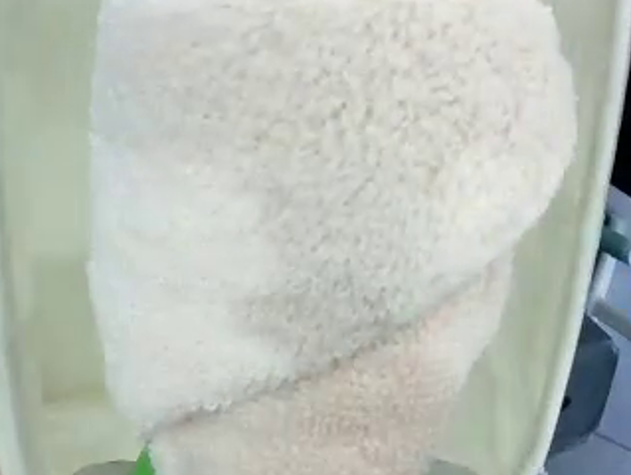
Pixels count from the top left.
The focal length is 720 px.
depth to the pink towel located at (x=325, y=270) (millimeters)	87
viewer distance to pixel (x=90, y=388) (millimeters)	323
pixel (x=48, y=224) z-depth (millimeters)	292
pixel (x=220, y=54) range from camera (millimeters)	80
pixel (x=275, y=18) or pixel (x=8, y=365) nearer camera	pixel (x=275, y=18)
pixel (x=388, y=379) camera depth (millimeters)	93
